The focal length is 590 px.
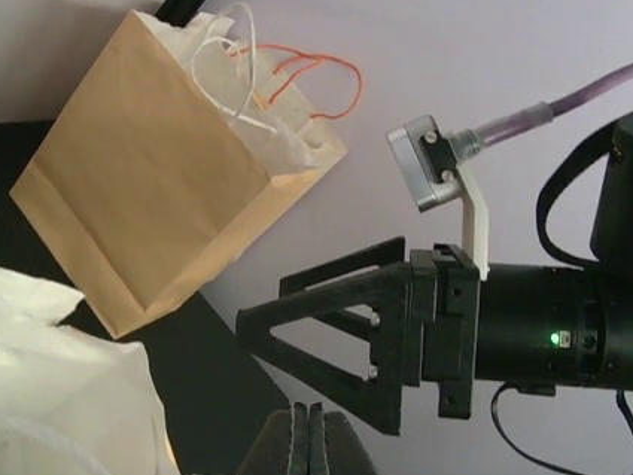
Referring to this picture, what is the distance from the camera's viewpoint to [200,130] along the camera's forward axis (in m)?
0.529

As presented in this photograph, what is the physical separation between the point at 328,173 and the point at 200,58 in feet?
0.752

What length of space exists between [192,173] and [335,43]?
0.272 m

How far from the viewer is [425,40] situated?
26.11 inches

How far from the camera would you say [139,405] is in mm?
274

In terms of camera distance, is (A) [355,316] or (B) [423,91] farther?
(B) [423,91]

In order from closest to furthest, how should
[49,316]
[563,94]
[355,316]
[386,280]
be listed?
1. [386,280]
2. [49,316]
3. [355,316]
4. [563,94]

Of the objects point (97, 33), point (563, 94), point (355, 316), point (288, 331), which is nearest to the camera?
point (355, 316)

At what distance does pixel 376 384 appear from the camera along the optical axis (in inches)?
8.99

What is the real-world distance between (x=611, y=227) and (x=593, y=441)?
1.783 feet

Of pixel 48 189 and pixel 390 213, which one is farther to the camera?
pixel 390 213

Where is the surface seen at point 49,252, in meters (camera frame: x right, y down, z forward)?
(-0.294, 0.017, 0.635)

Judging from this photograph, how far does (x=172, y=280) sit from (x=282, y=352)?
356 mm

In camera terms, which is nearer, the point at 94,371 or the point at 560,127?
the point at 94,371

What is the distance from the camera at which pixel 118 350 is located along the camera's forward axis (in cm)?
27.8

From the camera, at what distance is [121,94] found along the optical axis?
1.816ft

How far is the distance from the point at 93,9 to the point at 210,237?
32.1 centimetres

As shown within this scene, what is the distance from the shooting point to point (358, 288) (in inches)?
8.96

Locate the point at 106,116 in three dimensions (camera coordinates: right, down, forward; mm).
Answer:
(-205, -118, 565)

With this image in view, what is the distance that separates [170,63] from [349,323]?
0.322 m

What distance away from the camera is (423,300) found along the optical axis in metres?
0.220

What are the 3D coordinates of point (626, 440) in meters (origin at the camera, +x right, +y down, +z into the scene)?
(0.355, 0.233, 0.673)

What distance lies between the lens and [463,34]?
25.51 inches
